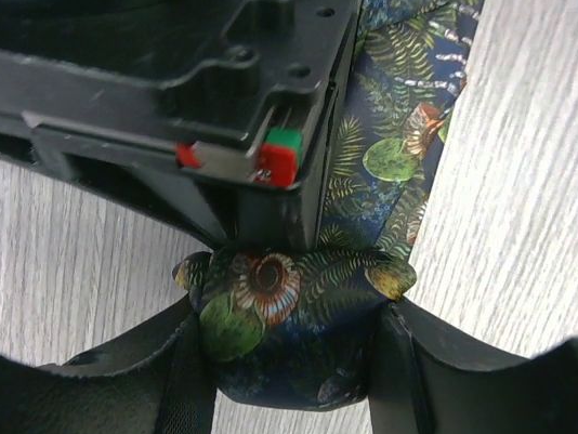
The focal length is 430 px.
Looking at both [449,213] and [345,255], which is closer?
[345,255]

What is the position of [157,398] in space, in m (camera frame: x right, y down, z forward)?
(-0.021, 0.029, 0.068)

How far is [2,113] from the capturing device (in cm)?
7.5

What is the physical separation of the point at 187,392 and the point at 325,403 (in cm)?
3.8

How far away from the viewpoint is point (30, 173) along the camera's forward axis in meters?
0.155

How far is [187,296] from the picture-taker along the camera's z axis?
0.116 m

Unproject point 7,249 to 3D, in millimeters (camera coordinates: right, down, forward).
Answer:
(-106, 12, 162)

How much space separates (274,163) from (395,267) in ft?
0.195

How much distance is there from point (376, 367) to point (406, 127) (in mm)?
70

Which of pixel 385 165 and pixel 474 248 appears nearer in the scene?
pixel 385 165

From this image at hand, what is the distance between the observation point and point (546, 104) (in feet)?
0.465

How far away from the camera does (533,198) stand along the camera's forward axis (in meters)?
0.149

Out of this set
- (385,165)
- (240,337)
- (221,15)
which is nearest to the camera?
(221,15)

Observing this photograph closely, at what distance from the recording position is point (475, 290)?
15.9 cm

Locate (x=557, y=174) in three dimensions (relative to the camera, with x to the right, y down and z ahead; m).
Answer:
(0.096, -0.015, 0.147)

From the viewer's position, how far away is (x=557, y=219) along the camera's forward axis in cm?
15.1

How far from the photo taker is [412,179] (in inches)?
5.25

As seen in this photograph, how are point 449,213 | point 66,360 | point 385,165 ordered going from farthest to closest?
point 66,360
point 449,213
point 385,165

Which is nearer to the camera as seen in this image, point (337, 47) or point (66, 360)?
point (337, 47)

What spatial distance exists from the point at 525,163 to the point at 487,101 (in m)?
0.027

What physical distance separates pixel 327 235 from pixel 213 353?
0.049m

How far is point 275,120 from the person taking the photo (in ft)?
0.213
